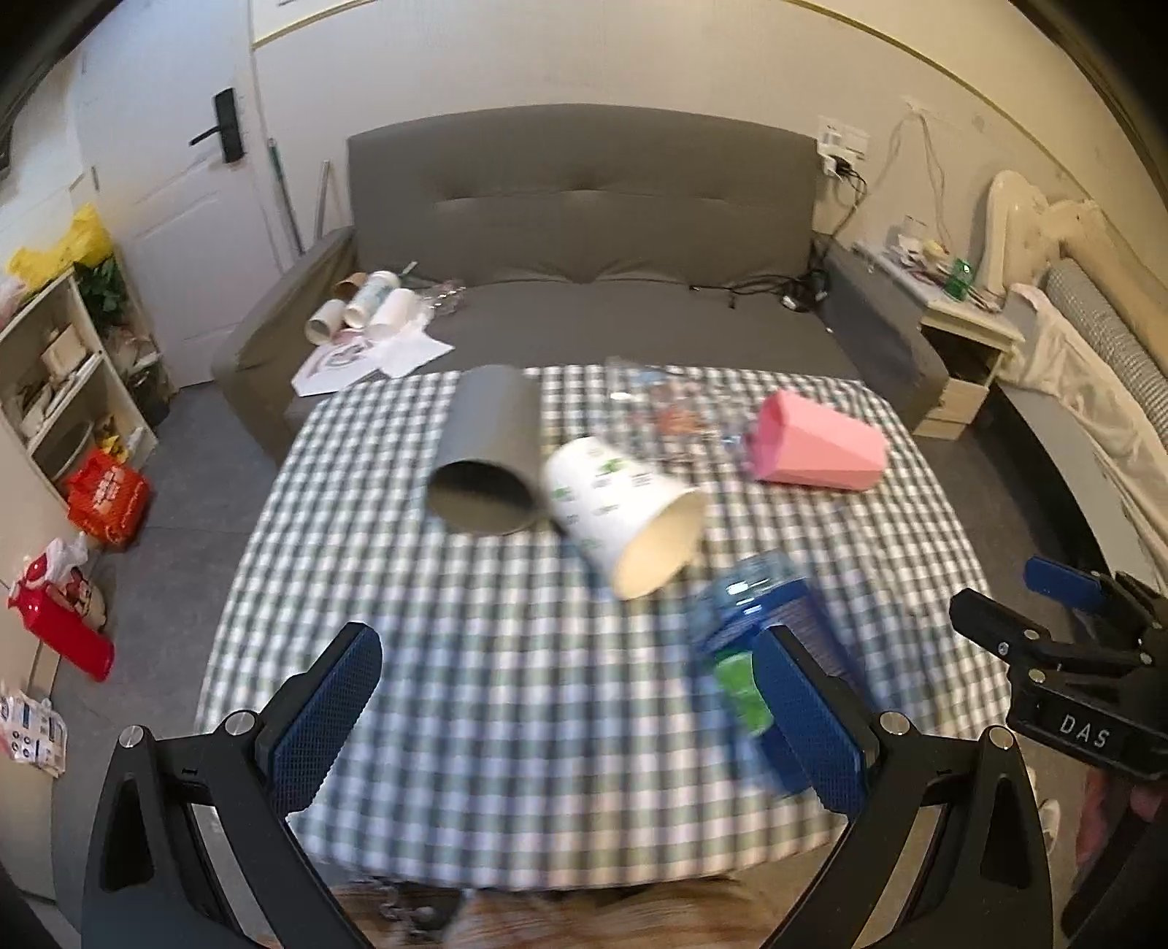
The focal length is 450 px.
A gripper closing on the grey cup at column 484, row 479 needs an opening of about 6.0 centimetres.
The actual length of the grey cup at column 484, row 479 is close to 11.4 centimetres.
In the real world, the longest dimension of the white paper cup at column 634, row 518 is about 10.0 centimetres.
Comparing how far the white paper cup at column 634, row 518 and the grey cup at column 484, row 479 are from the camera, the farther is the grey cup.
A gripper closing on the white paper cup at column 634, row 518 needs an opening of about 6.0 centimetres.
